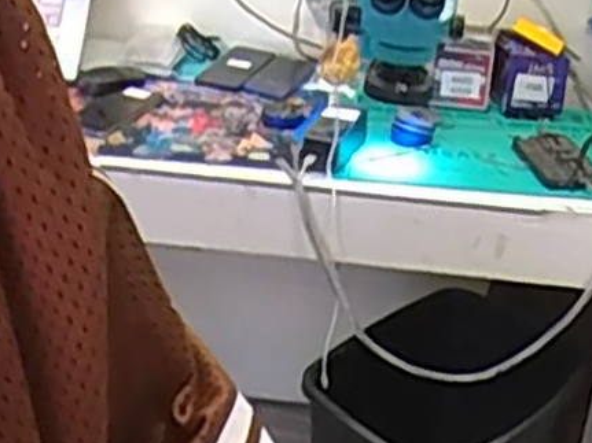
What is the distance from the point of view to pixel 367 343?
1413 mm

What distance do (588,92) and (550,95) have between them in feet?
0.51

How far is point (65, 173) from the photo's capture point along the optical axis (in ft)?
0.76

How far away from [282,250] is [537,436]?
47.4 cm

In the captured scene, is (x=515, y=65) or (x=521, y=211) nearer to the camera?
(x=521, y=211)

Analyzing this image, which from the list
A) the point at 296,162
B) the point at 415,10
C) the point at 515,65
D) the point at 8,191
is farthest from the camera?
the point at 515,65

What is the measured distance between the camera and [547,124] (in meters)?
1.47

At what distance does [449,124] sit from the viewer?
4.788 ft

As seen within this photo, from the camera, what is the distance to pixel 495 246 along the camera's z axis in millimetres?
1331

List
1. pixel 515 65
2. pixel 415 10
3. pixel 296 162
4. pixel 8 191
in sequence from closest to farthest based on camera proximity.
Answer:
pixel 8 191 < pixel 415 10 < pixel 296 162 < pixel 515 65

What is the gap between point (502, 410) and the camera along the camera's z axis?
140.0 centimetres

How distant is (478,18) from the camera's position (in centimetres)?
149.2

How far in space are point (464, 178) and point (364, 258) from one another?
0.572ft

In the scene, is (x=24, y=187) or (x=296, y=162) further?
(x=296, y=162)

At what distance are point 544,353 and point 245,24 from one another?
683 mm

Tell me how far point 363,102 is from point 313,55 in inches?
5.14

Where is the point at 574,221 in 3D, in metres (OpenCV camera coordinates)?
(0.370, 0.000, 1.322)

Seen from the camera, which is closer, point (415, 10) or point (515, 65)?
point (415, 10)

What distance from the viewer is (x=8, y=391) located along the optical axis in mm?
225

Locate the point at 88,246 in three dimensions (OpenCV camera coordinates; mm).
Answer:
(-46, 6, 232)

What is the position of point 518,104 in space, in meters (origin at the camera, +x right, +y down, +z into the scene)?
(0.335, -0.176, 1.507)

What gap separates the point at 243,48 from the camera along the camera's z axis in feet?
5.31
